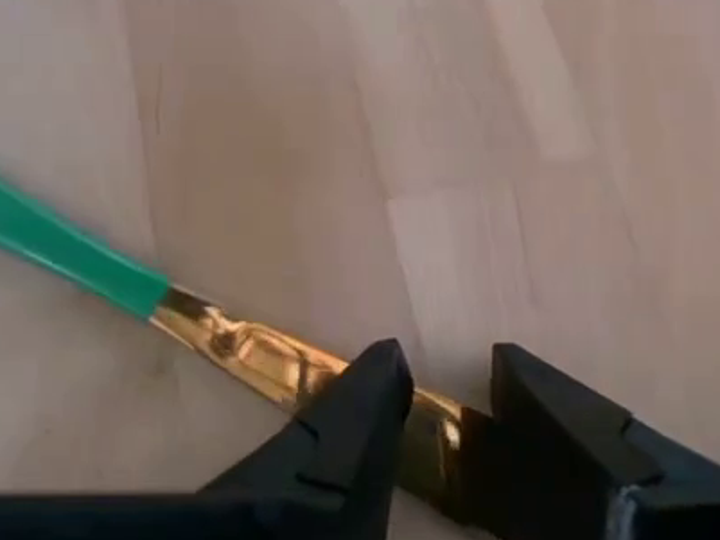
1. I want to know how far the surface at 625,146 is from the camera.
A. 67mm B. 113mm
B.
2. Tell me how far into the scene the surface at 194,447 sits, measured from the camera.
A. 69mm B. 47mm C. 101mm
C.
3. Depth estimate for the surface at 431,404, please.
A. 329mm B. 184mm C. 104mm D. 586mm
C.
4. What's the z-distance of the surface at 426,210 from the camera?
A. 29mm B. 56mm C. 109mm D. 15mm
C.
5. How far into the scene is the surface at 498,345, counting from the camera?
A. 101mm B. 200mm
A.
